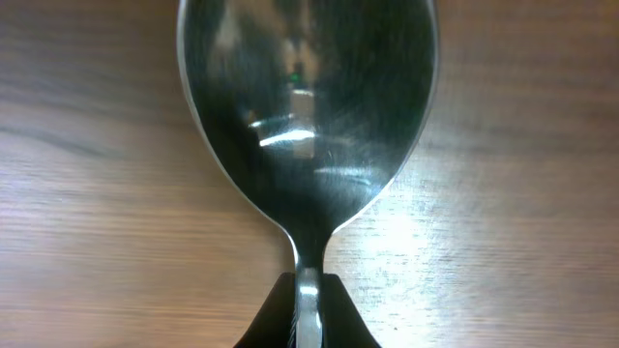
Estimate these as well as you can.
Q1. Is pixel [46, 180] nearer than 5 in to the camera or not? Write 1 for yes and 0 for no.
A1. 1

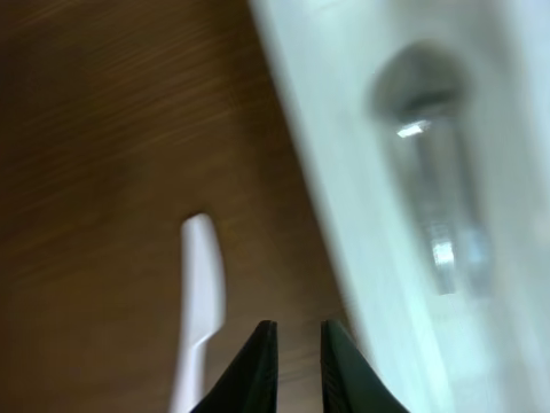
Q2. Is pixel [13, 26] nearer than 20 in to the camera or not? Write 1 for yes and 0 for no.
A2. 1

